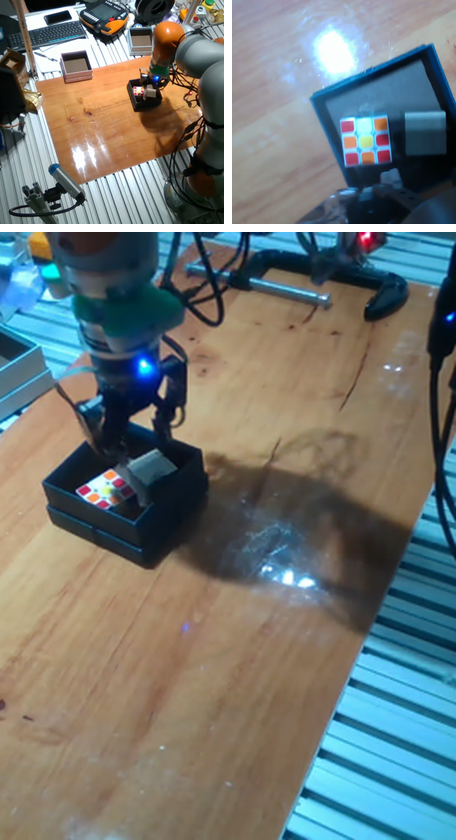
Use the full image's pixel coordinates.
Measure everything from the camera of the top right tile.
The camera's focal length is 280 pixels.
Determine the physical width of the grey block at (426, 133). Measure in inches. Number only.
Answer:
1.9
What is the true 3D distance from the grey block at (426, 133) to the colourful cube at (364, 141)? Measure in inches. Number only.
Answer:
2.9
